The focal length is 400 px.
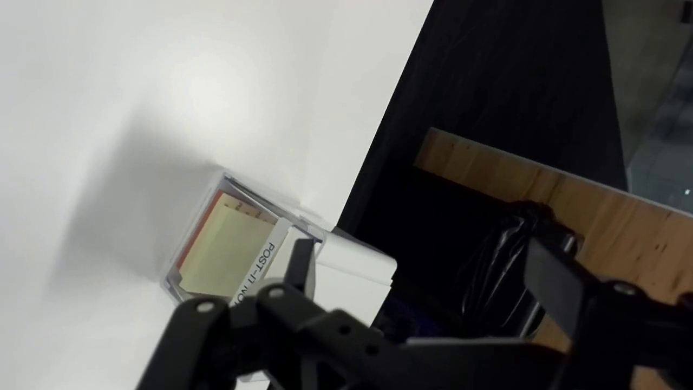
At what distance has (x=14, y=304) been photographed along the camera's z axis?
10.50 inches

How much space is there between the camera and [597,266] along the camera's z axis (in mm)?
1432

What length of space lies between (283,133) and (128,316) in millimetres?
207

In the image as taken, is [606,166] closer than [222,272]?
No

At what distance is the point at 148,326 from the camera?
1.159 feet

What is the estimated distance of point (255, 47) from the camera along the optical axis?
12.66 inches

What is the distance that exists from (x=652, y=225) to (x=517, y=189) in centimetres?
46.0

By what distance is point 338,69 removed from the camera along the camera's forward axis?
0.40 metres

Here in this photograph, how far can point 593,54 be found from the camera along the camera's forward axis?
2802 millimetres

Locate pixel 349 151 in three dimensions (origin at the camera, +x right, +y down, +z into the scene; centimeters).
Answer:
(0.0, -5.3, 46.0)

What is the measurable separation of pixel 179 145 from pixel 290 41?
0.13 metres

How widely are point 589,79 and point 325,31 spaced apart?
10.553 feet

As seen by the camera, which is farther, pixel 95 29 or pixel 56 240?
pixel 56 240

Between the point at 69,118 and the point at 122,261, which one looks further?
the point at 122,261

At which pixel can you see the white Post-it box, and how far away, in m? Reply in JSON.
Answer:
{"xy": [352, 284], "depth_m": 0.310}

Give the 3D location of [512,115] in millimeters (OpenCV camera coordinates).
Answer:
(943, -477, 2298)

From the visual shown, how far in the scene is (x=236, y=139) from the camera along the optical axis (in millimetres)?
343

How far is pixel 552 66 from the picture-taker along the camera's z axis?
241.3cm
